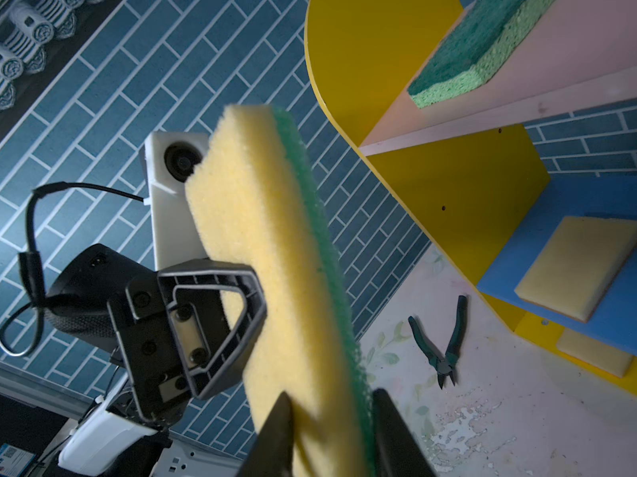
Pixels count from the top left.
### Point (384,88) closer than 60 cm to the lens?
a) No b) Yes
b)

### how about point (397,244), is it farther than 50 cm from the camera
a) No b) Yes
b)

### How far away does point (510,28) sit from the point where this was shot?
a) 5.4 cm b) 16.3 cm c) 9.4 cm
b)

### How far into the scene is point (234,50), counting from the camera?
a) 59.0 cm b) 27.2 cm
a)

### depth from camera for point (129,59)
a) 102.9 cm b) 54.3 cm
b)

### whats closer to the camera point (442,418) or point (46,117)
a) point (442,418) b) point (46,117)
a)

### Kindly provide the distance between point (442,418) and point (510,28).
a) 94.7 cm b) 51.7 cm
b)

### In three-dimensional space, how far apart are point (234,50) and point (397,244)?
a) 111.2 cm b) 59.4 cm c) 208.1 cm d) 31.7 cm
b)

